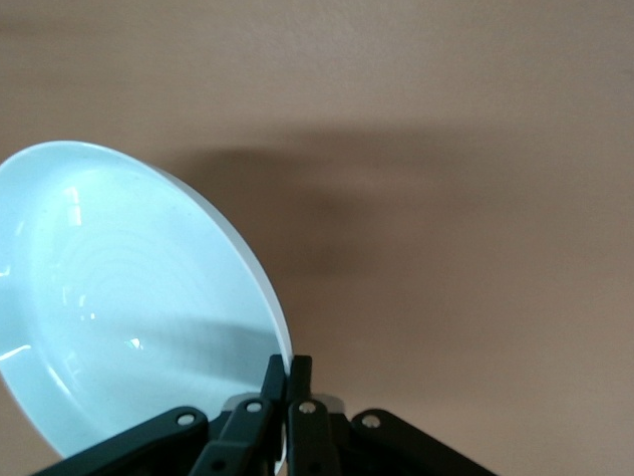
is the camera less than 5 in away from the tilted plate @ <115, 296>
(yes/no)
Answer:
no
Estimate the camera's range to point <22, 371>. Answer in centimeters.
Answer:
about 20.1 cm
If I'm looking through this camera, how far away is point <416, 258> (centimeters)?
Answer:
about 34.0 cm
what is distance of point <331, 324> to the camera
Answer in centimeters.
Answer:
about 36.8 cm
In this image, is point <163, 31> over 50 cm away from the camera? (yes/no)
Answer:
no
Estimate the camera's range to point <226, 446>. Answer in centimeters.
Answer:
about 9.4 cm
